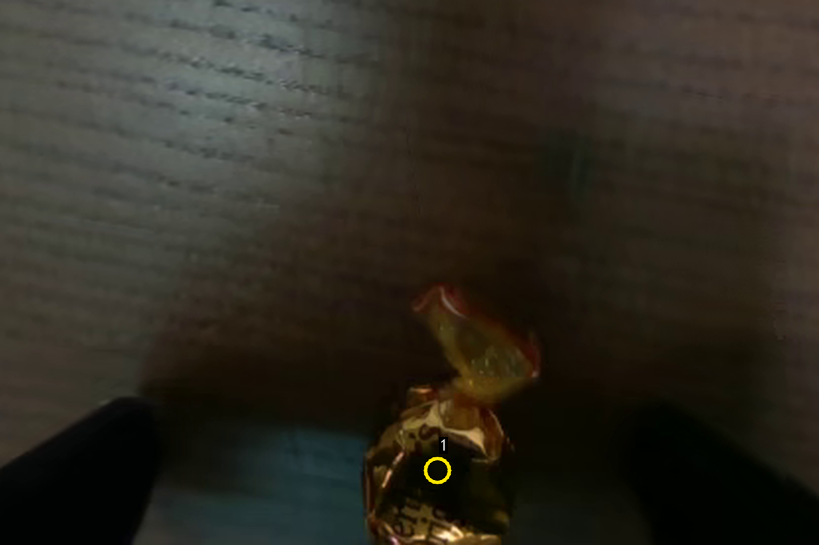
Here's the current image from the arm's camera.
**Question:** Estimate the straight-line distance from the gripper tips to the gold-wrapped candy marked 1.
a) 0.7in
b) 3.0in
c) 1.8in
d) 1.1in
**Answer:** a)

